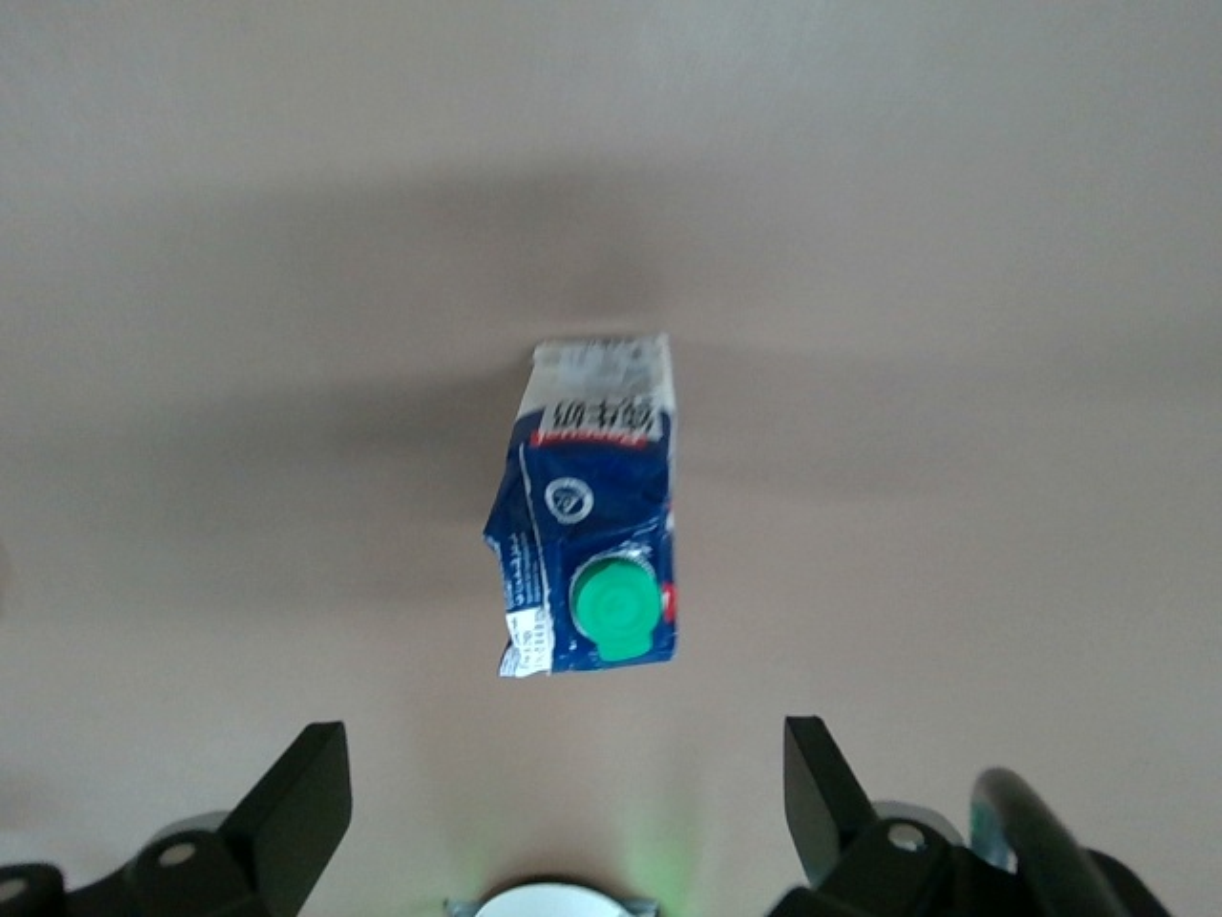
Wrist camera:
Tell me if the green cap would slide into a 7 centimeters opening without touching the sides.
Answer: Yep.
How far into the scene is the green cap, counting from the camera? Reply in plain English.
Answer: The distance between the lens and the green cap is 26.2 centimeters.
